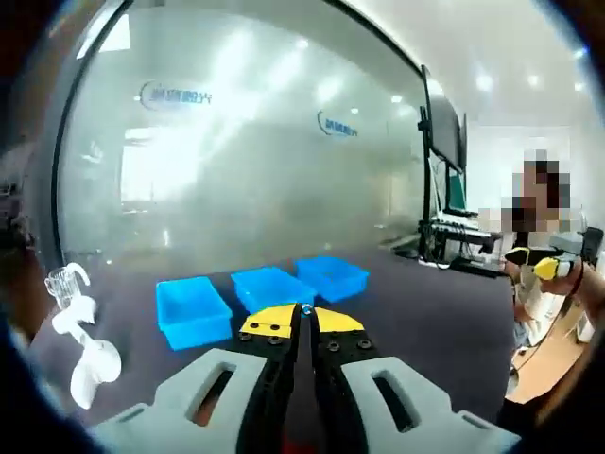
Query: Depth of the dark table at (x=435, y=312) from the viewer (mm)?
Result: About 323 mm from the camera.
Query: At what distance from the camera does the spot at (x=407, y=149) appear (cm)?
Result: Somewhere near 120.6 cm.
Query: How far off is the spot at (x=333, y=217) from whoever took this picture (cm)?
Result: 82.5 cm or so.
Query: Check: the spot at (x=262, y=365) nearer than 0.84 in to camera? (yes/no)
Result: no
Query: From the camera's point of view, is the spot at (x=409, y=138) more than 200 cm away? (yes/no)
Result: no
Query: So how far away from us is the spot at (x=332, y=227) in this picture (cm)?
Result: 82.9 cm or so.
